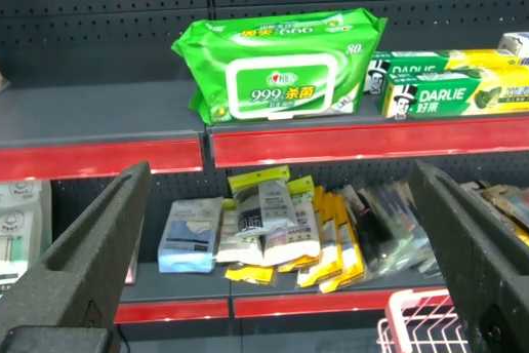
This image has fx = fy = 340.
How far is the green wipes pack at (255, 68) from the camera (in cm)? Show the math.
Actual size: about 19.3 cm
Opposite edges: (192, 73), (369, 60)
Size in the image = sqrt((369 - 192)^2 + (73 - 60)^2) = 177 px
Depth = focal length * actual size / size in the image = 340 * 19.3 / 177 = 37.1 cm
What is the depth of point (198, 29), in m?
0.356
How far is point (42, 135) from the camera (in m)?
0.404
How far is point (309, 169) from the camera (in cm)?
84.8
